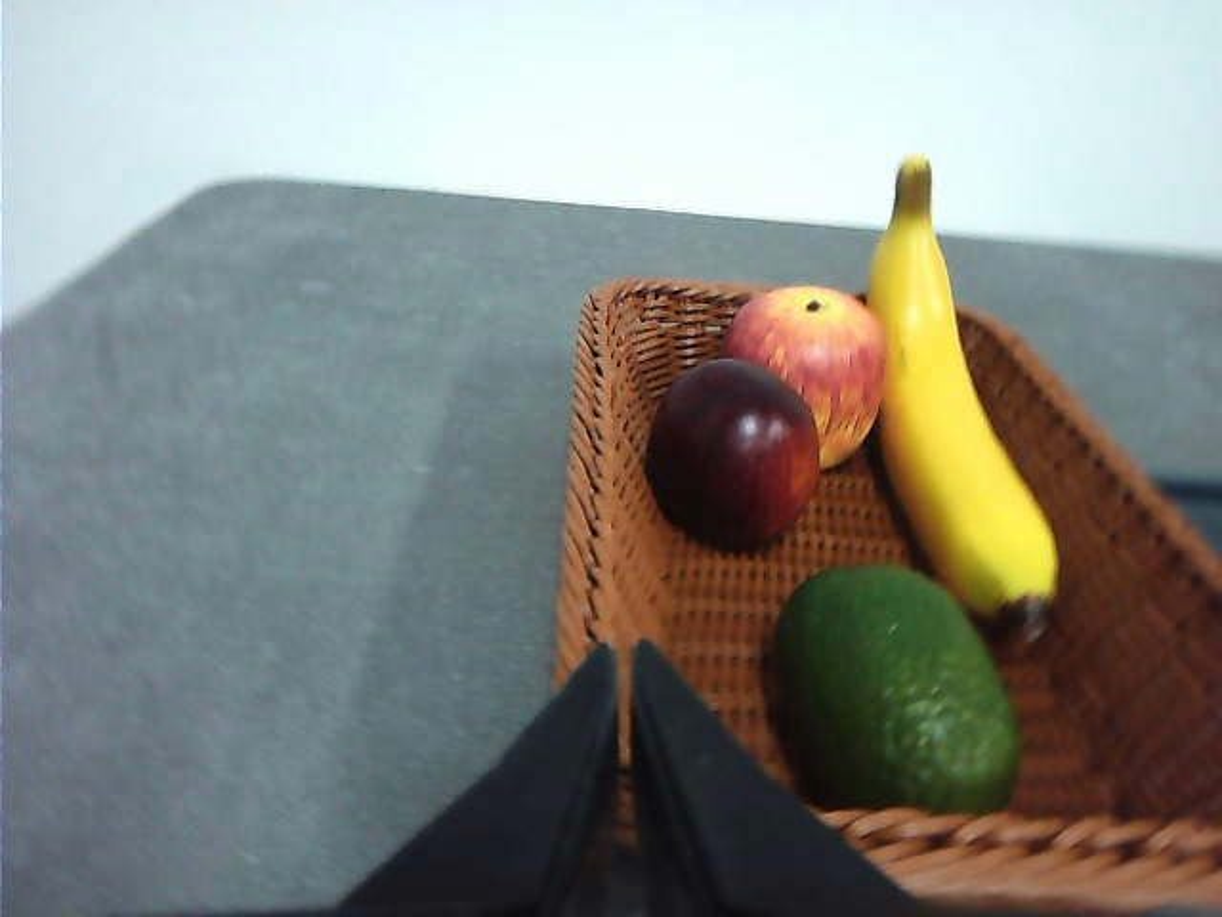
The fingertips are 115 millimeters off the work surface.
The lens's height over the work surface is 205 millimeters.
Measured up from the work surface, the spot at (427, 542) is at 0 millimeters.
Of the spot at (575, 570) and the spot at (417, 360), the spot at (575, 570) is higher.
